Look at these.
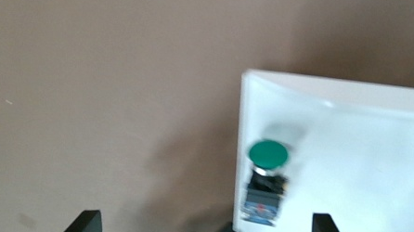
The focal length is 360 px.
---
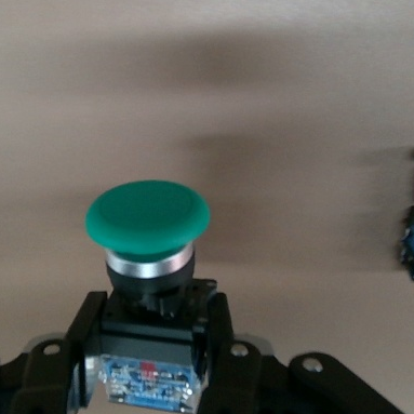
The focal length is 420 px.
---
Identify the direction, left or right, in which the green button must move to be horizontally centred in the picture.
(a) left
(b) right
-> b
